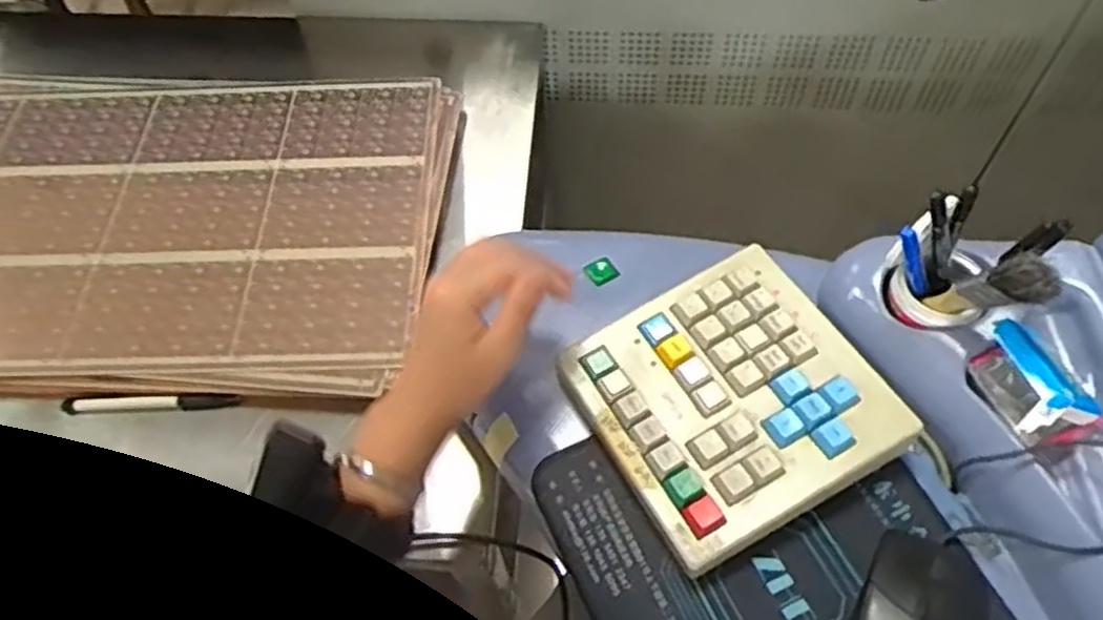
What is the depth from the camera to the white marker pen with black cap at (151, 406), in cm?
63.5
